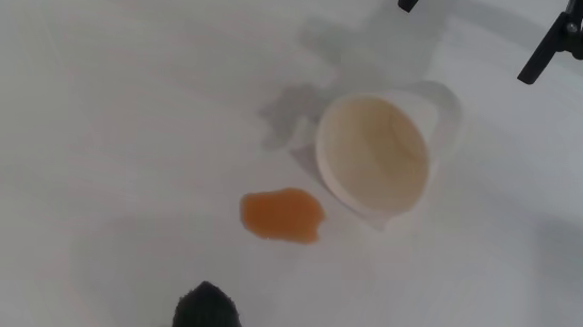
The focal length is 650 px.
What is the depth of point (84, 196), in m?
0.32
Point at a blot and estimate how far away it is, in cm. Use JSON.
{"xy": [288, 214], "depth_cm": 35.0}
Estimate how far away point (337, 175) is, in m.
0.39
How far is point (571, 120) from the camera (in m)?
0.53
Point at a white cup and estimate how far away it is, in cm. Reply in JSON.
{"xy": [382, 145], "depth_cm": 42.4}
